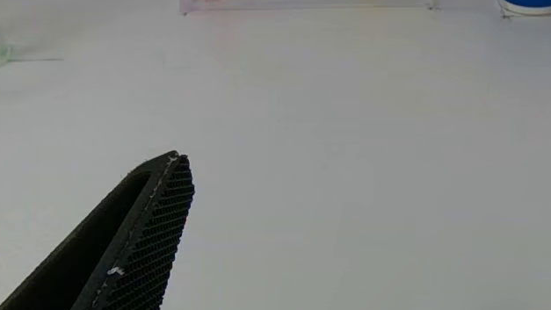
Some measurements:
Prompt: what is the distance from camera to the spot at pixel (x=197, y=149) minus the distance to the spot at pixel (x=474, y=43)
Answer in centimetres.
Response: About -8.1 cm.

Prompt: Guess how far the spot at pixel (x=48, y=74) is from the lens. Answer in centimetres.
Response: About 48.6 cm.

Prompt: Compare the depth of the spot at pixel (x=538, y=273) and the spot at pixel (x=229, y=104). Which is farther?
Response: The spot at pixel (x=229, y=104).

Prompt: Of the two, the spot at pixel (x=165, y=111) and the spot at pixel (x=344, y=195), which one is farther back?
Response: The spot at pixel (x=165, y=111).

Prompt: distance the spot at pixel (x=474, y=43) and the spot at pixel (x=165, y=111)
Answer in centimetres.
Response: About 25.0 cm.

